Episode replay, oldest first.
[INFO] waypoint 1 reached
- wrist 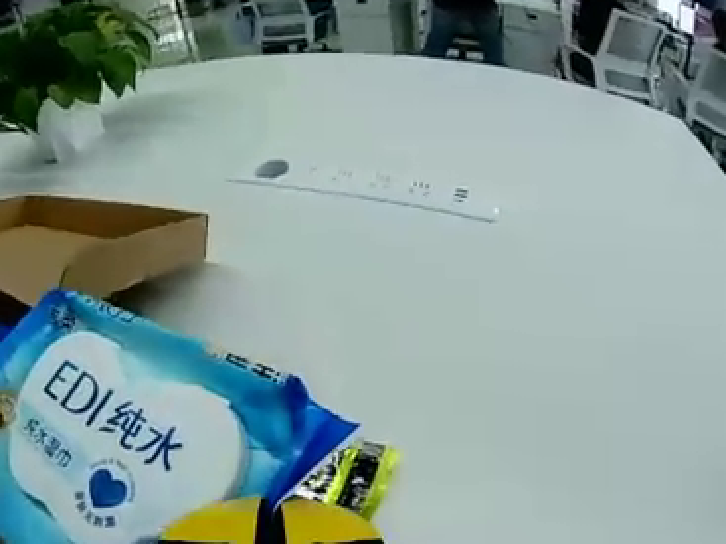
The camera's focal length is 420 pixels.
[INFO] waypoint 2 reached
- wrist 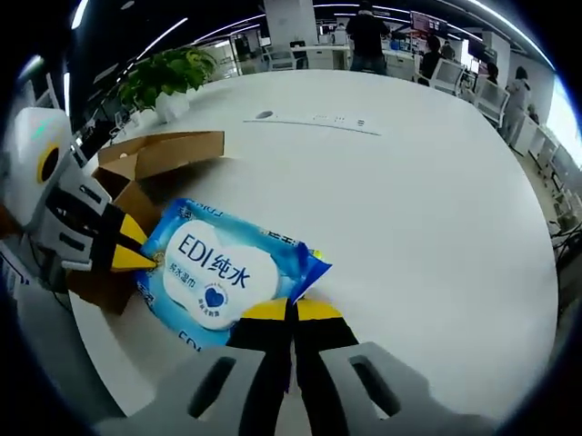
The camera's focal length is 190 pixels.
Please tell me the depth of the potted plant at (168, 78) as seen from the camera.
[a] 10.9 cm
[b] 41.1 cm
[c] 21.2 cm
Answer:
b
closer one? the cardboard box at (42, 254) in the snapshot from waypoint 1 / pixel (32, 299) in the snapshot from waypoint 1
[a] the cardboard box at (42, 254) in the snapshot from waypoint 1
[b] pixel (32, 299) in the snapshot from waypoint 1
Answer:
b
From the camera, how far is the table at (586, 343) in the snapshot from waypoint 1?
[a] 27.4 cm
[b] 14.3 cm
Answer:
a
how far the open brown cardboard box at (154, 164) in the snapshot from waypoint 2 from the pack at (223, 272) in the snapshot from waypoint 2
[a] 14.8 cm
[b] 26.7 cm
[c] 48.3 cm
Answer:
a
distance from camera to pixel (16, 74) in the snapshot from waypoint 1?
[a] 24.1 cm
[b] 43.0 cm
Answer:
b
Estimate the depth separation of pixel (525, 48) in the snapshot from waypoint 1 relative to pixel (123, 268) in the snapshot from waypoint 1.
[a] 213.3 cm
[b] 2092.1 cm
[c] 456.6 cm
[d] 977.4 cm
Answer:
a
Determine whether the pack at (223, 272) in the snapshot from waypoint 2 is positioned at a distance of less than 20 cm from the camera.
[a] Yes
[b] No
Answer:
a
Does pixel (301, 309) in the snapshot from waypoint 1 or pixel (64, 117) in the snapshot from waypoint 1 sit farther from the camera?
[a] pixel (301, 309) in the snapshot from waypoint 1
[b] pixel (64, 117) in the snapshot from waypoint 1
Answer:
b
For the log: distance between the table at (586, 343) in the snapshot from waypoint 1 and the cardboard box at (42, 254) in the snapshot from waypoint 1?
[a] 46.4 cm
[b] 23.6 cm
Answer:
a
